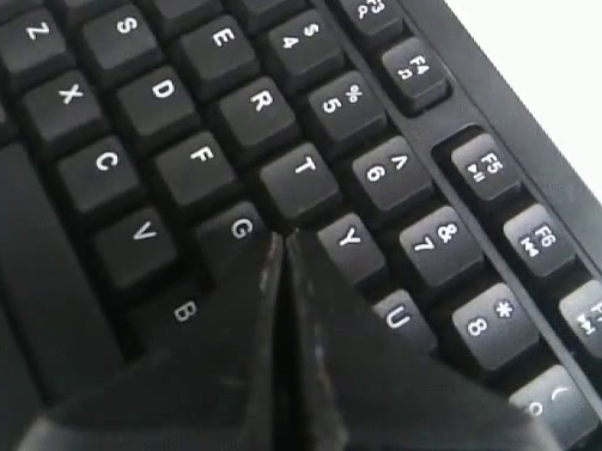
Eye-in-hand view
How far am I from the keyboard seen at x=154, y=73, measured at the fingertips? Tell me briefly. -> Measured from the fingertips, the keyboard is 0.060 meters away.
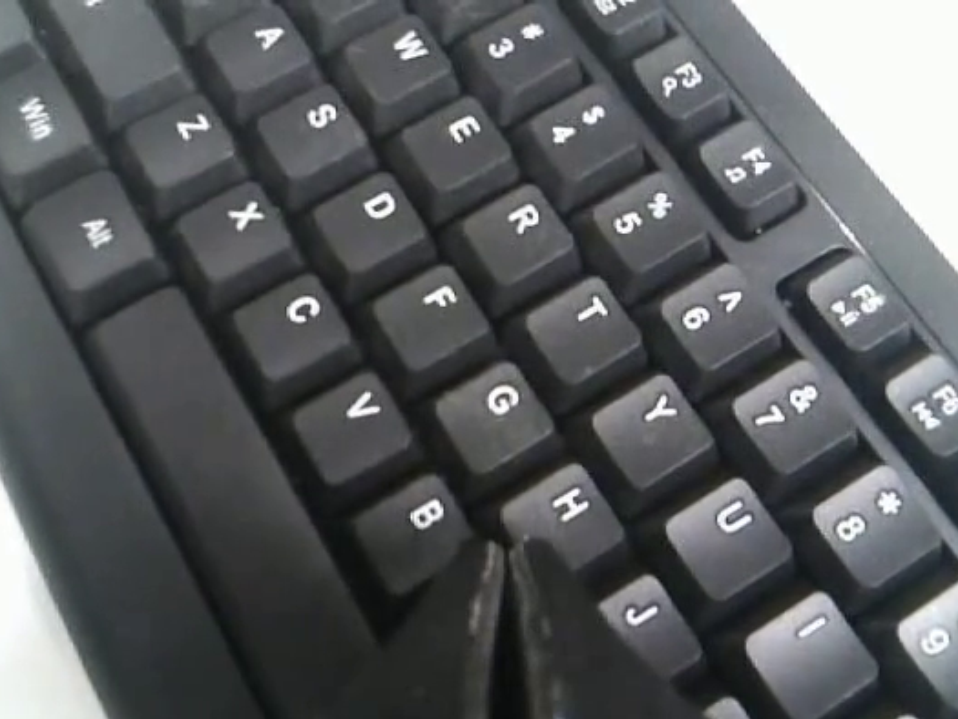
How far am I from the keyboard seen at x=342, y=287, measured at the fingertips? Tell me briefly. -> Measured from the fingertips, the keyboard is 0.061 meters away.
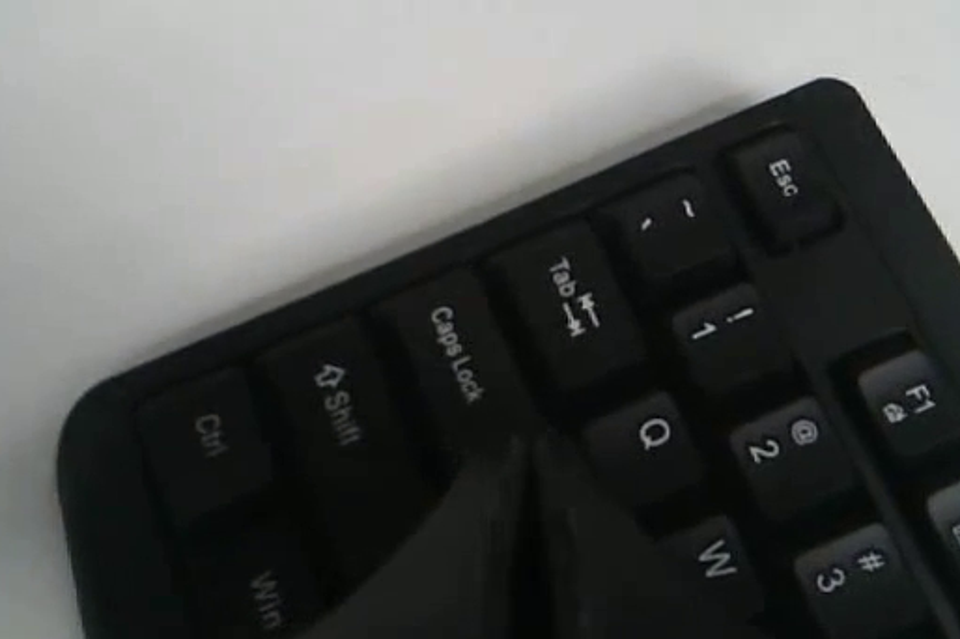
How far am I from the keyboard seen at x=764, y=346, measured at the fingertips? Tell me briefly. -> Measured from the fingertips, the keyboard is 0.046 meters away.
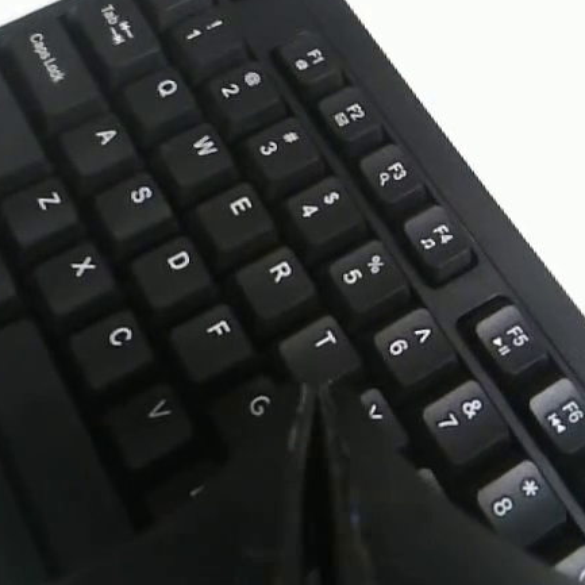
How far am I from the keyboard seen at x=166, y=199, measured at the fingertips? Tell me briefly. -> Measured from the fingertips, the keyboard is 0.073 meters away.
